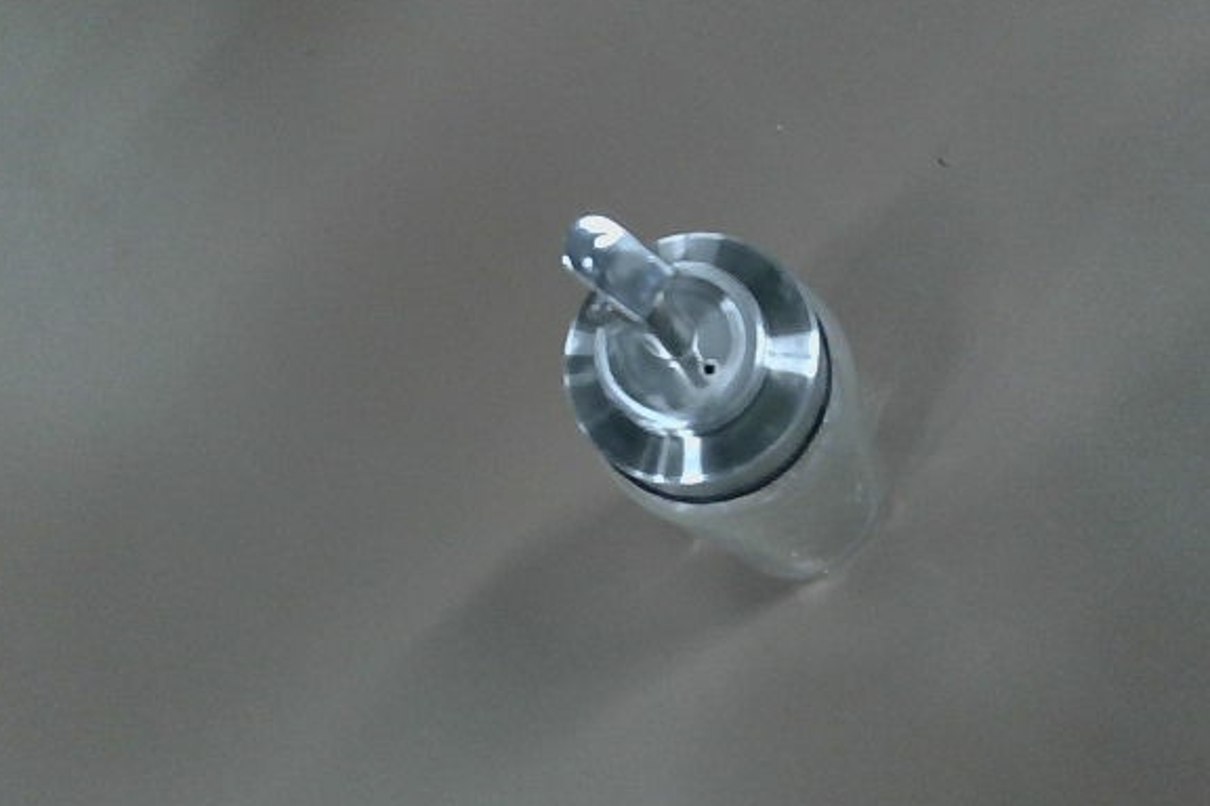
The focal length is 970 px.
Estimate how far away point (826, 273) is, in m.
0.354
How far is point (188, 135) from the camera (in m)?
0.449
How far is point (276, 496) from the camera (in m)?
0.403
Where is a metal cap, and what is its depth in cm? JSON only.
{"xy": [696, 362], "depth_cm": 18.0}
